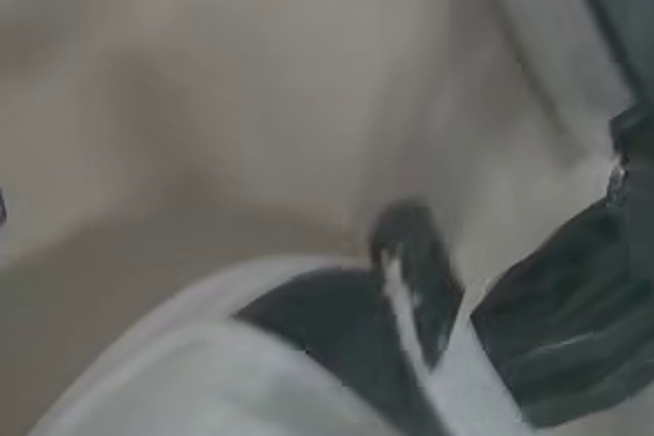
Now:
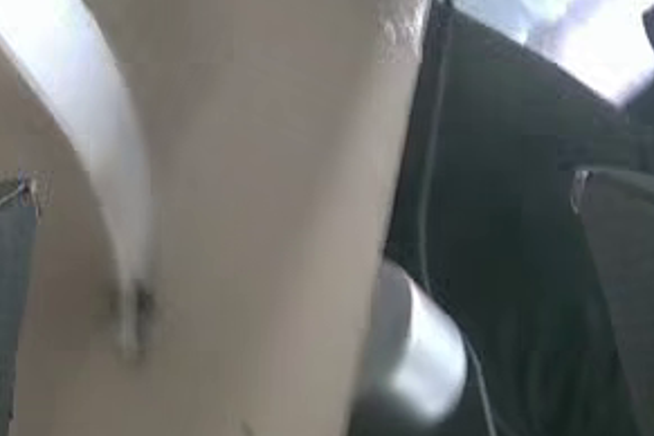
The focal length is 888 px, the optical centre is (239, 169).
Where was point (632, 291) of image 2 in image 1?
on the gripper
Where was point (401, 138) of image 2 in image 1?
out of view
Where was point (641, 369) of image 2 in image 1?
on the gripper
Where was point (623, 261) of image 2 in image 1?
on the gripper
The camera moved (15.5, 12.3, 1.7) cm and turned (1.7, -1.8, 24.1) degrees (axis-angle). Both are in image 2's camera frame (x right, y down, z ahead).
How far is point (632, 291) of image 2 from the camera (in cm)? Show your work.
Match in image 1: it moves with the camera, so can't triangulate
Depth ≈ 9.2 cm
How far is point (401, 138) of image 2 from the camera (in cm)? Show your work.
Match in image 1: out of view, so can't triangulate
Depth ≈ 22.1 cm
